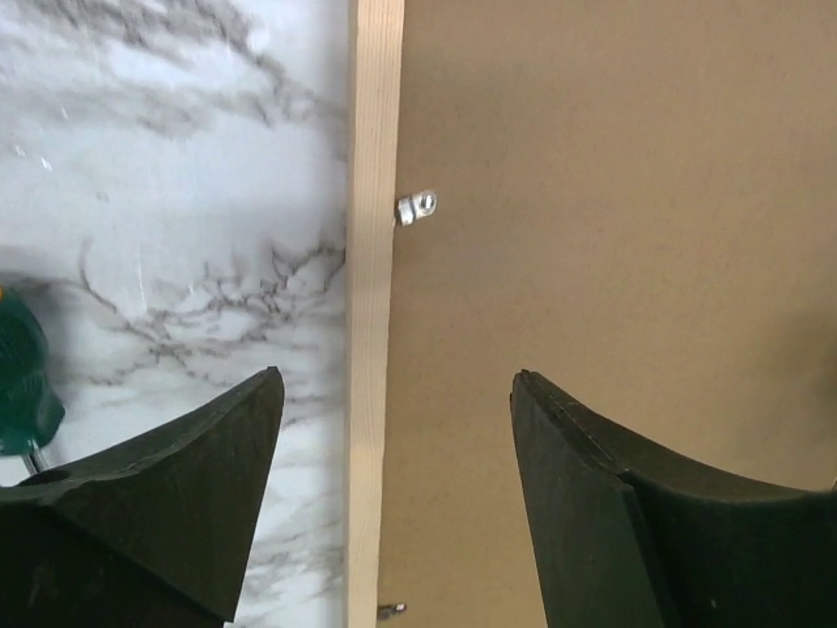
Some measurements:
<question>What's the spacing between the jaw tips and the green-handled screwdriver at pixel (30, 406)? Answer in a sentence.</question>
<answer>From the fingertips, the distance to the green-handled screwdriver at pixel (30, 406) comes to 12.8 cm.</answer>
